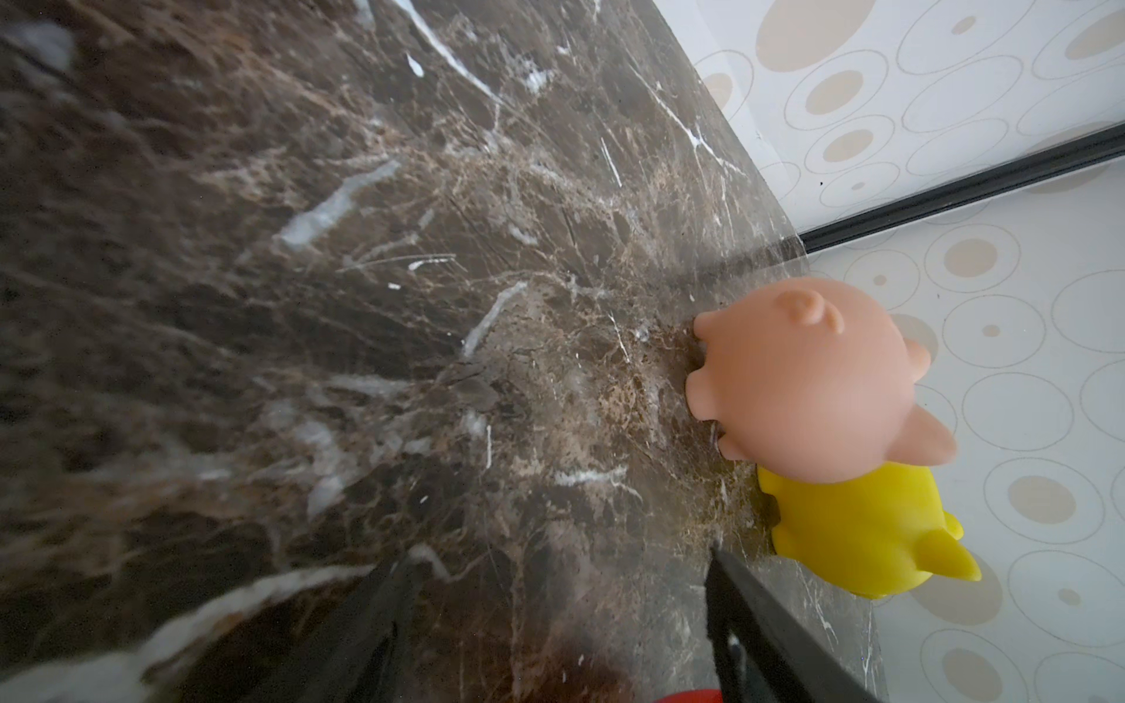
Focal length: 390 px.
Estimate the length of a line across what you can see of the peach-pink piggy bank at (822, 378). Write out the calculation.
Real span: about 14.0 cm
Edges: (688, 402), (930, 360)
Apparent span = sqrt((930 - 688)^2 + (402 - 360)^2) = 246 px
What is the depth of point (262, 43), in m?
0.10
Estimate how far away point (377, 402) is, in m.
0.10
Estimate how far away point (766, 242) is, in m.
0.48
